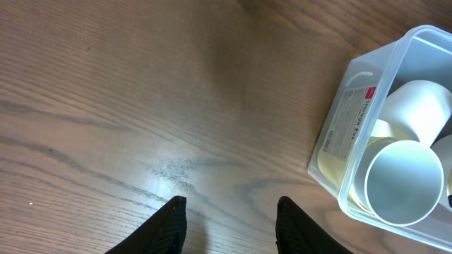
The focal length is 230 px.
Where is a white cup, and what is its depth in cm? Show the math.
Pixel: (397, 183)
Endpoints: (384, 221), (413, 141)
Span in the image = sqrt((413 - 384)^2 + (221 - 141)^2) = 85 px
Actual span ≈ 7.3 cm
Distance from the camera = focal length * actual span / span in the image = 230 * 7.3 / 85 = 19.8 cm
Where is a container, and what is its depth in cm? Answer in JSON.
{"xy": [413, 59], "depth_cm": 23.1}
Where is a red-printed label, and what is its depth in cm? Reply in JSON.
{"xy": [371, 91], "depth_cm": 21.0}
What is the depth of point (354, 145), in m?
0.200
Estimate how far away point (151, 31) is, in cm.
26.8
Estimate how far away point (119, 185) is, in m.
0.283
